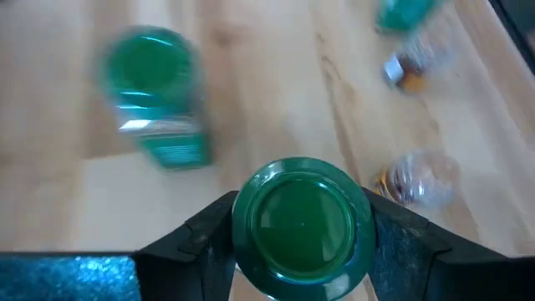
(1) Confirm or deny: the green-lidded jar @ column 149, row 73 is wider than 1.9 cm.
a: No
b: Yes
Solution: b
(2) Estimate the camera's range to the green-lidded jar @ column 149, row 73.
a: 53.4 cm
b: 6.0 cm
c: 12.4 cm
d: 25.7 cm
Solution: c
